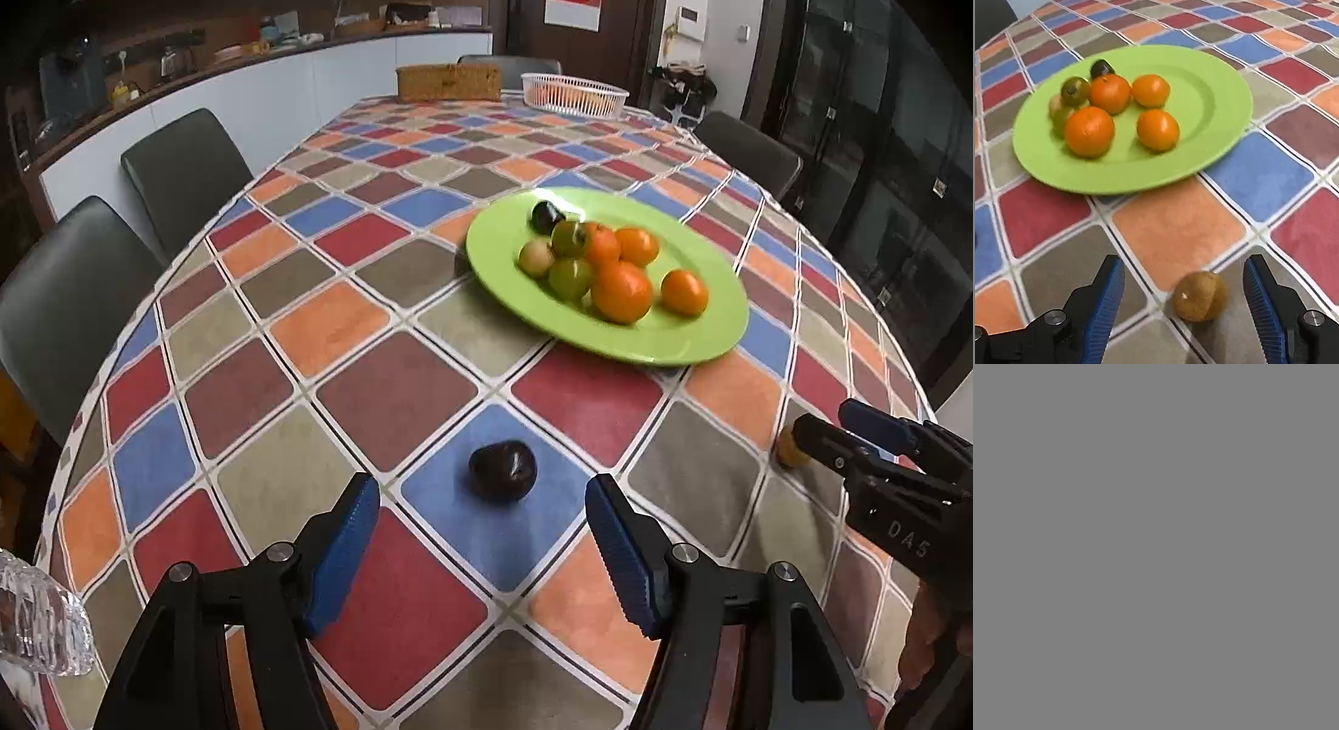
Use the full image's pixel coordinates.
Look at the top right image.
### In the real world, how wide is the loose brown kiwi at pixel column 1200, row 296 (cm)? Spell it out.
Three centimetres.

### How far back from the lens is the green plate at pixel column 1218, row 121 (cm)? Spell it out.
Twenty-three centimetres.

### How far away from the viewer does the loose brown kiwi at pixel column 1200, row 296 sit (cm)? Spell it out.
Thirteen centimetres.

